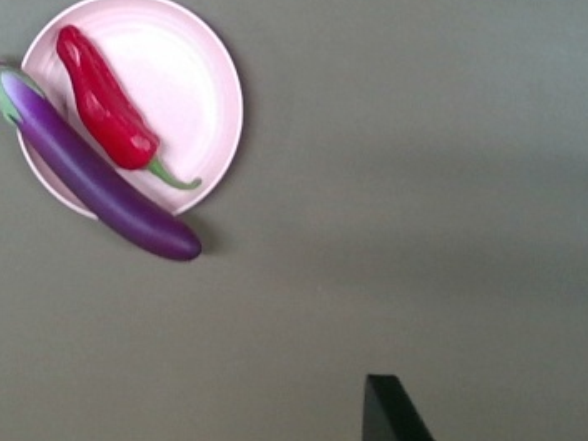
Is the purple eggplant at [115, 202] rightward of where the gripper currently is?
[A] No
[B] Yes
A

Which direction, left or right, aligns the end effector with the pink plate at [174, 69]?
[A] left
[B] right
A

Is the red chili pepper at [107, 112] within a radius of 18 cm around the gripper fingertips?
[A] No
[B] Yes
A

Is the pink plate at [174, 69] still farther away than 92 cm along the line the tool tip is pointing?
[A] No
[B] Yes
A

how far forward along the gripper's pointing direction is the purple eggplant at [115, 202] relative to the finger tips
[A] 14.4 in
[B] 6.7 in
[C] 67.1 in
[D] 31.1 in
A

